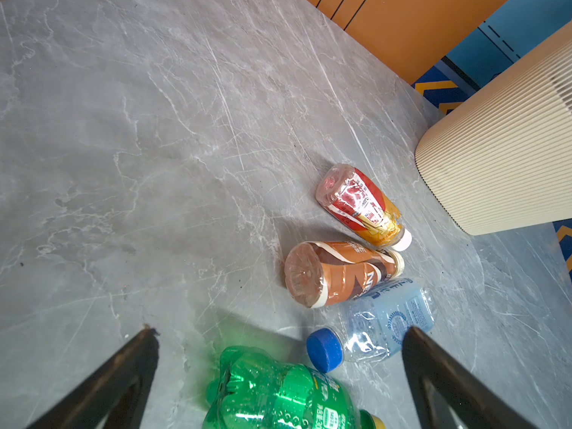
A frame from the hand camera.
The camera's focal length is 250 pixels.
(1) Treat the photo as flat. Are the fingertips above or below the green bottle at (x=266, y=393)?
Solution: above
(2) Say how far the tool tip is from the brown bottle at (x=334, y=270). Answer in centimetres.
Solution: 14.7
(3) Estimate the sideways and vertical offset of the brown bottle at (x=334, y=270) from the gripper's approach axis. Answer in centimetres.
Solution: 5.1 to the right, 7.2 down
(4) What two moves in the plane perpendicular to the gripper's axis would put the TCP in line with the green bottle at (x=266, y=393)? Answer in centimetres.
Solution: 0.9 to the left, 10.9 down
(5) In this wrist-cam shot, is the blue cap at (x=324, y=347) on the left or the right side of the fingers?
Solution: right
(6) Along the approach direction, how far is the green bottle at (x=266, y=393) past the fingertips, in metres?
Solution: 0.042
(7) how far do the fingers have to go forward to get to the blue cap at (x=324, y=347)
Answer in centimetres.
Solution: 8.5
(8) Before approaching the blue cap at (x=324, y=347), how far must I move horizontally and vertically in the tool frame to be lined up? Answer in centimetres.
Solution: 4.1 to the right, 12.6 down
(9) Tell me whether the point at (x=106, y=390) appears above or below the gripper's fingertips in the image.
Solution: below
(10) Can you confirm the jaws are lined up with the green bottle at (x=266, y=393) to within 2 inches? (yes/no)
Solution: no
